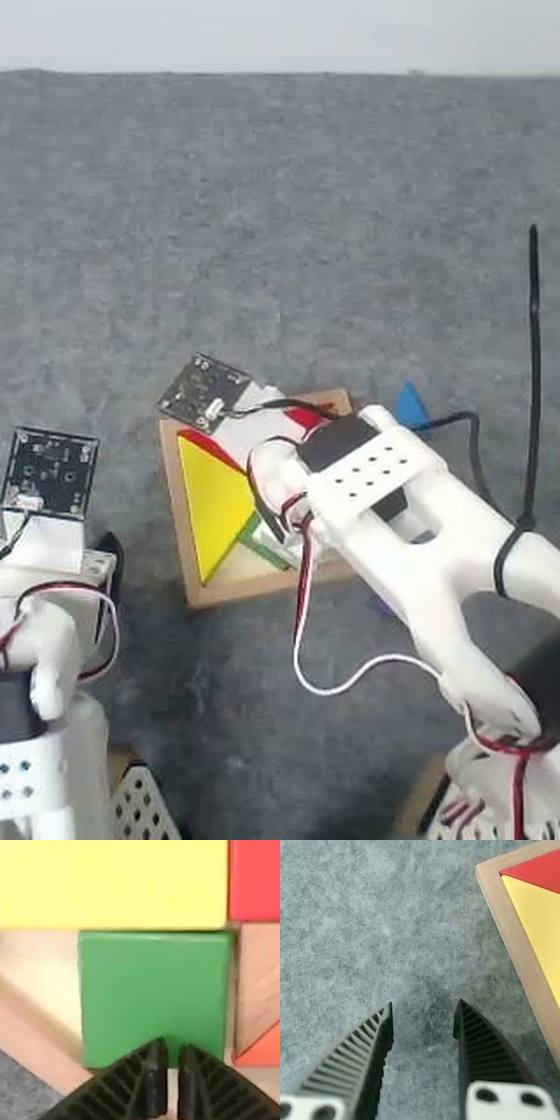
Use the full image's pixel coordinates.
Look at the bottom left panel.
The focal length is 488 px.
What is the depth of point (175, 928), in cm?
11.4
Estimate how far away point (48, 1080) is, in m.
0.128
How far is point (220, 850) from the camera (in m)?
0.108
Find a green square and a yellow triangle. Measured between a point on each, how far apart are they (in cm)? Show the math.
Green square: at (157, 995), depth ≈ 11.9 cm
Yellow triangle: at (114, 840), depth ≈ 10.8 cm
Gap across the image ≈ 3.6 cm
Depth gap = 11.9 - 10.8 = 1.1 cm
Straight-line distance = √(gap across the image² + depth gap²) = √(3.6² + 1.1²) = 3.8 cm
